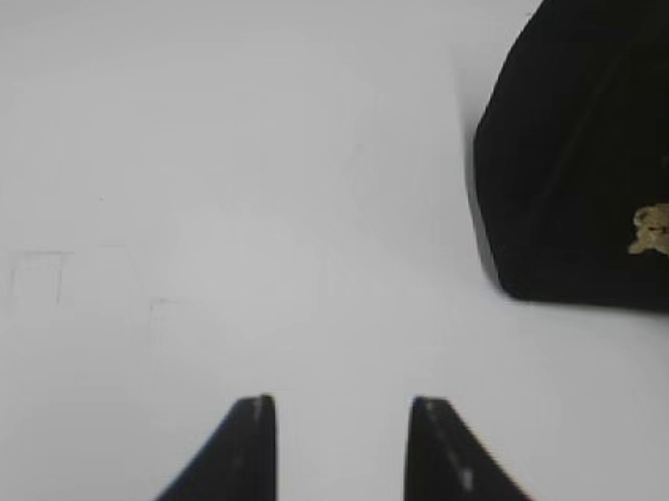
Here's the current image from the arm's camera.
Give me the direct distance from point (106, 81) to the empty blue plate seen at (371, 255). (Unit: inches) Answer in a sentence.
No empty blue plate in view, so I can't say.
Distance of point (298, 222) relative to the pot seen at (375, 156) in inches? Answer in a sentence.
I don't see any pot in this image.
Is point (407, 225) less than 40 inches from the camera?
Yes.
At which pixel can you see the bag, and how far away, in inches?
(581, 160), 14.7 inches
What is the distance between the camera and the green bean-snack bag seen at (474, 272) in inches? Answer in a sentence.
I don't see the green bean-snack bag anywhere in the frame.
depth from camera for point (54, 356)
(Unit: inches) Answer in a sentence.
That's 14.3 inches.
